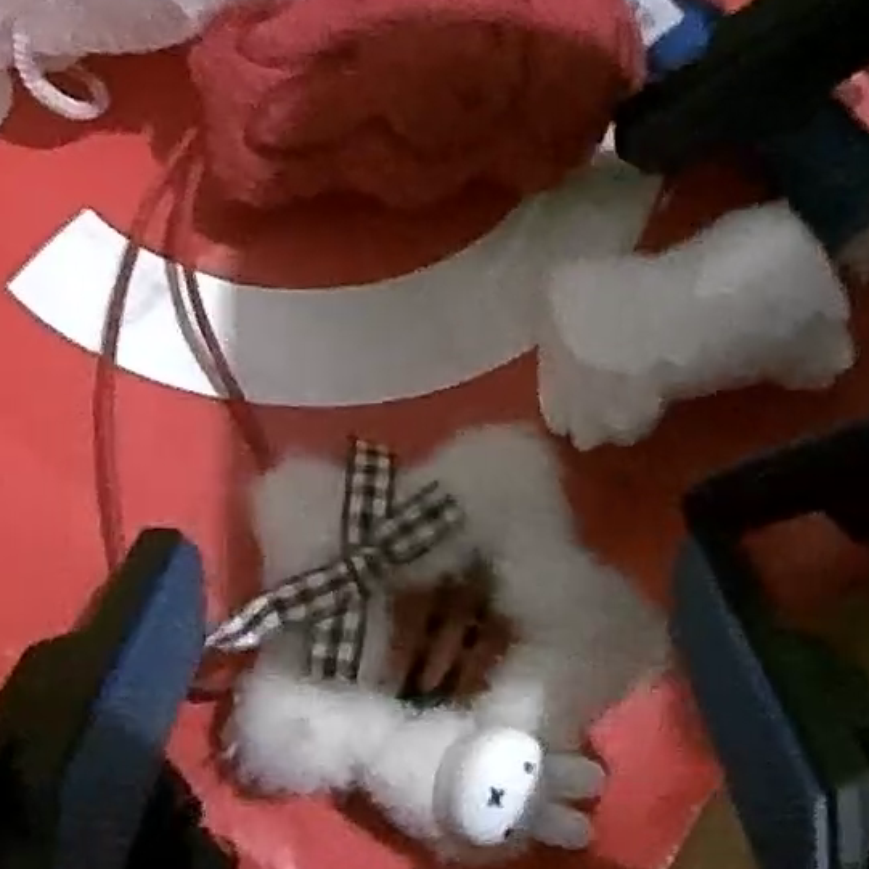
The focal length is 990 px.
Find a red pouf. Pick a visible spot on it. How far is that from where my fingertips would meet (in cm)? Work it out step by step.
Where the fingertips would meet: at (433, 554), depth ≈ 13.1 cm
Red pouf: at (482, 55), depth ≈ 14.2 cm
Ahead = object depth − fingertip depth = 14.2 − 13.1 = 1.1 cm
Right of the fingertips ≈ 0.7 cm
Down from the fingertips ≈ -7.0 cm
Distance = √(ahead² + right² + down²) = √(1.1² + 0.7² + (-7.0)²) = 7.1 cm
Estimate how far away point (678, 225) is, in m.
0.167
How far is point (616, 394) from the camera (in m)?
0.137
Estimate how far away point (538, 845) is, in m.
0.123
